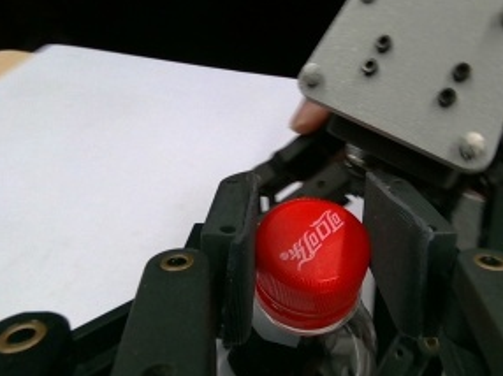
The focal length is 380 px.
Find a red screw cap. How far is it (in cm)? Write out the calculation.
Position in the image: (312, 257)
Edges: (313, 199), (313, 334)
Size in pixels = 334 - 199 = 135 px
Actual size ≈ 3.9 cm
Distance = focal length · actual size / size in pixels = 380 · 3.9 / 135 = 11.0 cm
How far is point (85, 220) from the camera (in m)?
0.341
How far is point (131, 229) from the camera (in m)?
0.338
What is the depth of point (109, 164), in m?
0.390
